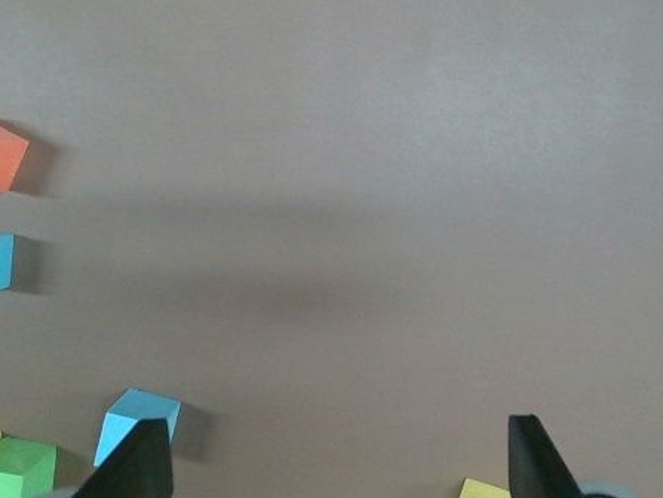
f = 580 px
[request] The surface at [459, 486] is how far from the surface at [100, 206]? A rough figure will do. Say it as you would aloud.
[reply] fifty centimetres
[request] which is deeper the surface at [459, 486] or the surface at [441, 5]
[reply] the surface at [459, 486]
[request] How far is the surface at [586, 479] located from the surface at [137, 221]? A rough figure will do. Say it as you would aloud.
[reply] fifty-seven centimetres
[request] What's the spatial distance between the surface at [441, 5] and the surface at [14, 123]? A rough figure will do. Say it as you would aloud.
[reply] forty-six centimetres
